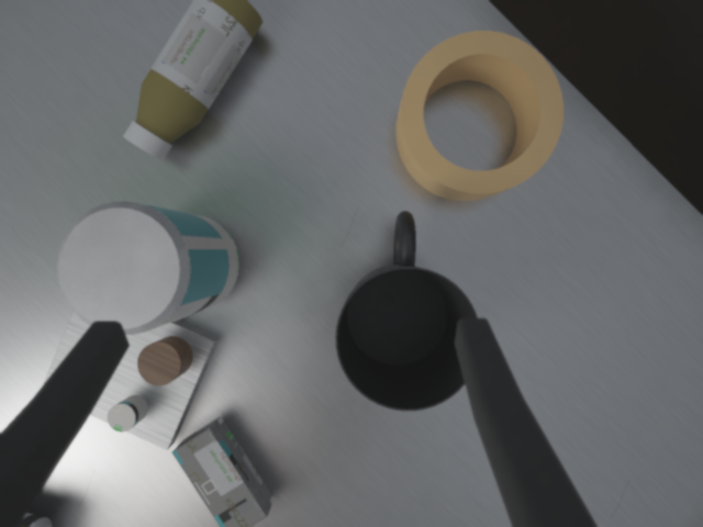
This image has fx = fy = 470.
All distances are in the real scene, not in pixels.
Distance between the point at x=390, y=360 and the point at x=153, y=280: 18.2cm
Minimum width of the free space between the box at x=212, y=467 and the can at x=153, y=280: 8.4cm
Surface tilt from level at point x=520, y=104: 90 degrees
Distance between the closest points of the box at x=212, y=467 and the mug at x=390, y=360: 11.9cm
